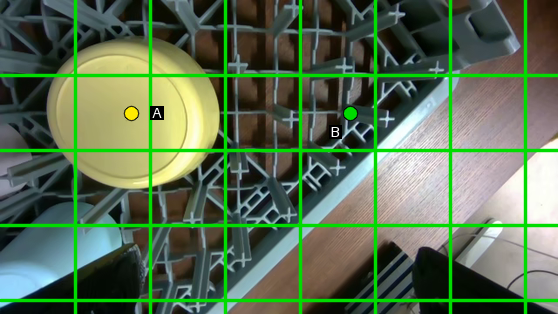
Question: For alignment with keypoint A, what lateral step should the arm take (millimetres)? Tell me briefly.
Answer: Something like 97 millimeters to the left.

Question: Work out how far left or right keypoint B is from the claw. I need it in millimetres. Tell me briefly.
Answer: Close to 71 millimeters to the right.

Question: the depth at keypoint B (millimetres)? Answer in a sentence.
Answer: That's 277 millimeters.

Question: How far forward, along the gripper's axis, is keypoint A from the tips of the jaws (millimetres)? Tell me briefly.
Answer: 109 millimeters ahead.

